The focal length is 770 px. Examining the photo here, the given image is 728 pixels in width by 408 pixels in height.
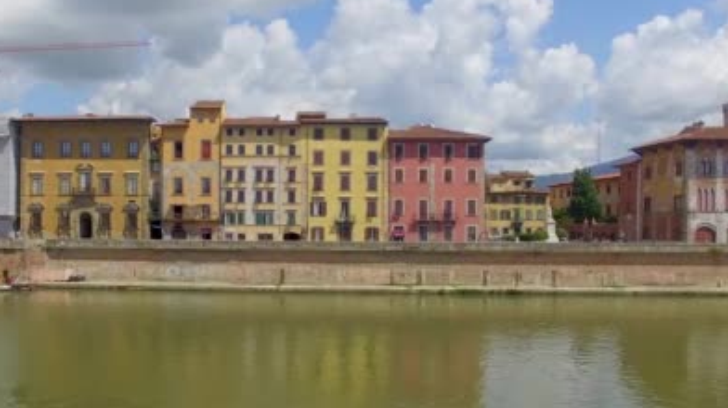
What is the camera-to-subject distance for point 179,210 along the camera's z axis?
63.5 m

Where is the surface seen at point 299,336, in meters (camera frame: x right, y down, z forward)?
(-2.86, 5.90, 33.94)

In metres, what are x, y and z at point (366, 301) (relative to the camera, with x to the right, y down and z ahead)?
(0.14, 6.16, 48.63)

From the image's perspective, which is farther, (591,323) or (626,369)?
(591,323)

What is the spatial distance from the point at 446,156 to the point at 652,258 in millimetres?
18064

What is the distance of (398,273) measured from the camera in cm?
5417

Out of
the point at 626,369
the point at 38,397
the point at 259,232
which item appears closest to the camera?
the point at 38,397

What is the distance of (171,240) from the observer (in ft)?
186

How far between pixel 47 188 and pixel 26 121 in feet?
19.3

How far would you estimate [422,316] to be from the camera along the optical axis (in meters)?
41.9

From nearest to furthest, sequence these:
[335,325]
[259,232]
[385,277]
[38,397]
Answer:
1. [38,397]
2. [335,325]
3. [385,277]
4. [259,232]

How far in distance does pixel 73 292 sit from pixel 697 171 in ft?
158

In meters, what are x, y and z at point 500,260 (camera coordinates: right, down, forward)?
(9.44, 3.98, 54.88)

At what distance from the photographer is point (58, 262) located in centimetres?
5445

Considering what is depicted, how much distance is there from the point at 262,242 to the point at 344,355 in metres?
26.1

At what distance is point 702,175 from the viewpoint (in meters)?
63.1

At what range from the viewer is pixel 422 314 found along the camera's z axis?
42.7 metres

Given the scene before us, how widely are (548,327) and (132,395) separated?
898 inches

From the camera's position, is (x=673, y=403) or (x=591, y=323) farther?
(x=591, y=323)

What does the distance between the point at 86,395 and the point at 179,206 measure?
42.8 metres

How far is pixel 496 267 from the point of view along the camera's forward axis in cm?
5478

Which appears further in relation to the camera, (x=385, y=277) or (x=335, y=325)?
(x=385, y=277)

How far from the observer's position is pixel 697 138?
62177mm
